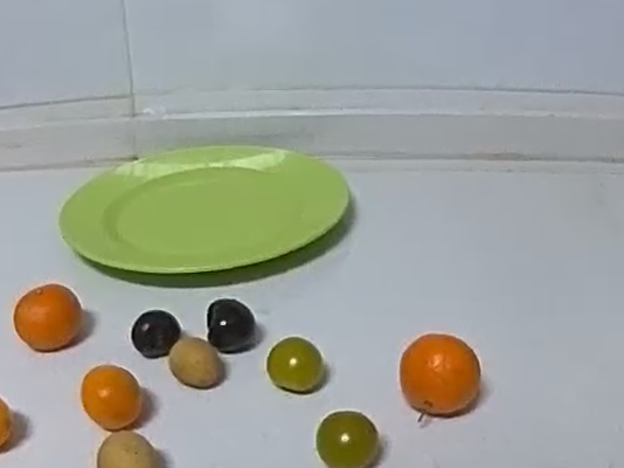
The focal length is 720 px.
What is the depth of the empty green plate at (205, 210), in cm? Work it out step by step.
Physical span ≈ 21.6 cm
Edges: (59, 229), (352, 199)
Span in pixels = √((352 - 59)² + (229 - 199)²) = 295 px
Depth = focal length · physical span / span in pixels = 720 · 21.6 / 295 = 52.7 cm
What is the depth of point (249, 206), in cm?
55.5
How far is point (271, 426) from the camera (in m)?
0.35
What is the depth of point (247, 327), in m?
0.39
